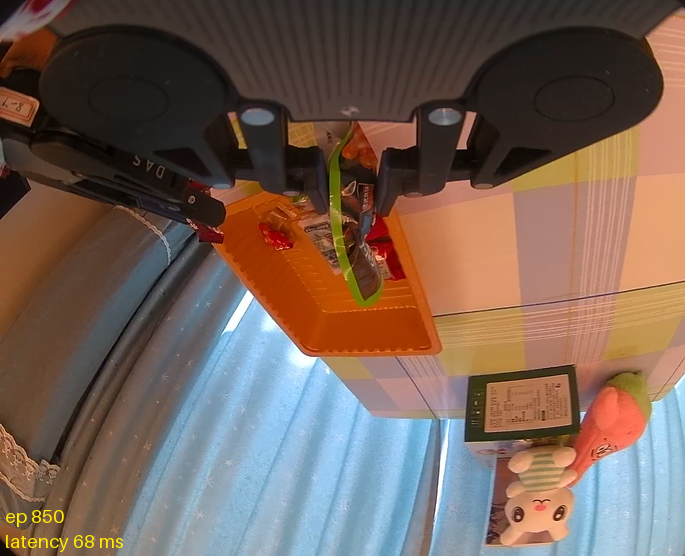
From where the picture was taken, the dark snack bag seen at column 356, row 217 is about 5.3in away.
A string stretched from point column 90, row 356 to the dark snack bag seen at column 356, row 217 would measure 47.0in.
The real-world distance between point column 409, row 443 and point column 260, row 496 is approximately 17.3in.
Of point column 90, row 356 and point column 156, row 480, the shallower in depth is point column 156, row 480.
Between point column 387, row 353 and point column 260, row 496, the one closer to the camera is point column 387, row 353.
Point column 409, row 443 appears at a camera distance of 31.5in.
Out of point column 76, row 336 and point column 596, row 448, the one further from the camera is point column 76, row 336.
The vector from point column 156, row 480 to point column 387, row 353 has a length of 33.6in.
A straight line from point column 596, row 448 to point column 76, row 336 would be 57.4in long.
